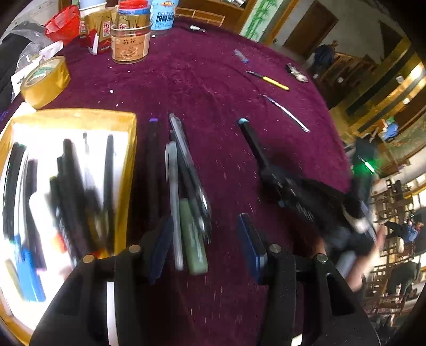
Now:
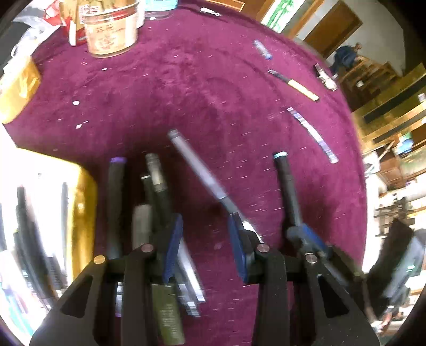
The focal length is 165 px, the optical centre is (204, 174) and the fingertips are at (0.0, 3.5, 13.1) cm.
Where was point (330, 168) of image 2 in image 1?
[304, 136]
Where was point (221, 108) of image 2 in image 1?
[214, 95]
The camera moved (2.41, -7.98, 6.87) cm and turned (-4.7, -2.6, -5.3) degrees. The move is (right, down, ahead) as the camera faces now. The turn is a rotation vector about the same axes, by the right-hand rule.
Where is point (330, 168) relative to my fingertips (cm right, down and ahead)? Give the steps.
In image 1: (304, 136)
Lens distortion: too large to triangulate
Estimated depth ≈ 22.6 cm
Right of the camera ≈ 22.1 cm
Down from the camera ≈ -1.1 cm
From the fingertips = (right, down, depth) - fingertips = (22.1, -1.1, 22.6) - (0.0, 3.5, 13.1) = (22.1, -4.6, 9.5) cm
Between the fingers? no
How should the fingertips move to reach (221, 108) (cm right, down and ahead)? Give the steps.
In image 1: (214, 95)
Lens distortion: too large to triangulate
Estimated depth ≈ 18.5 cm
Right of the camera ≈ 1.9 cm
Down from the camera ≈ -8.0 cm
From the fingertips = (right, down, depth) - fingertips = (1.9, -8.0, 18.5) - (0.0, 3.5, 13.1) = (1.9, -11.5, 5.4) cm
Between the fingers? no
